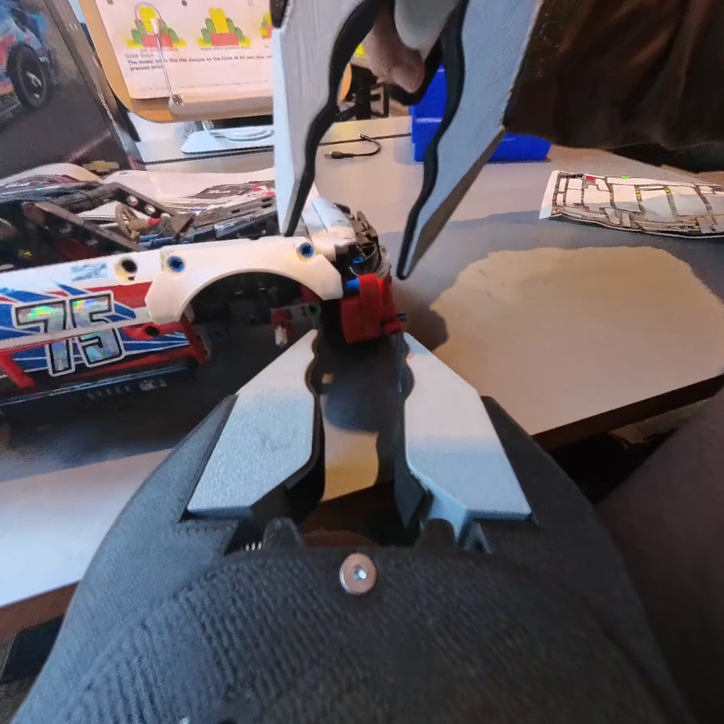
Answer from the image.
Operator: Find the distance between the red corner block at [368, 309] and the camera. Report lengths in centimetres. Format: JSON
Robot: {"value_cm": 13.5}
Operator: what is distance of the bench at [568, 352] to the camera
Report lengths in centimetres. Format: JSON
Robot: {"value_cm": 18.3}
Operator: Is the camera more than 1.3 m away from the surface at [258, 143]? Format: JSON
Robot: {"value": false}
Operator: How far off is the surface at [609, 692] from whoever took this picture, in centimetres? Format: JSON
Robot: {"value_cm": 3.9}
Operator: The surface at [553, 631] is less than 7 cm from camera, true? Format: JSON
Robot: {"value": true}
